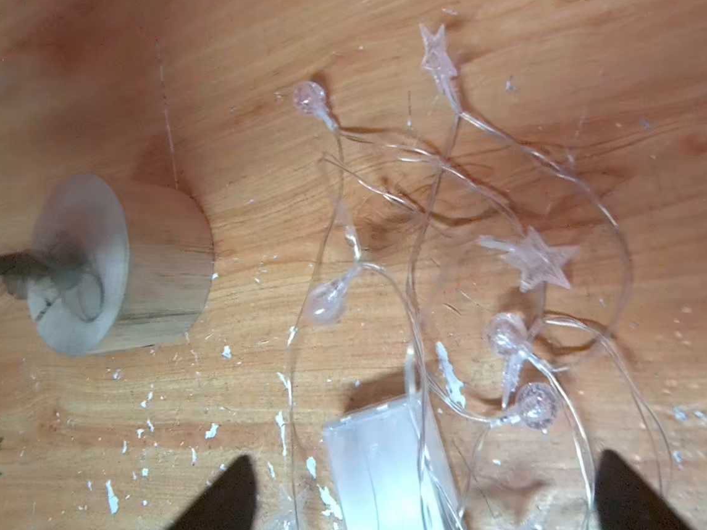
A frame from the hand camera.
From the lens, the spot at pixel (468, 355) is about 0.185 metres away.
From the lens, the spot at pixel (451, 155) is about 0.192 metres away.
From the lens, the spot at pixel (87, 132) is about 0.353 metres away.
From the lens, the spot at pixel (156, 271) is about 0.247 metres away.
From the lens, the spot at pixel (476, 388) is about 0.183 metres away.
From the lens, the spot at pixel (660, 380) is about 0.143 metres away.
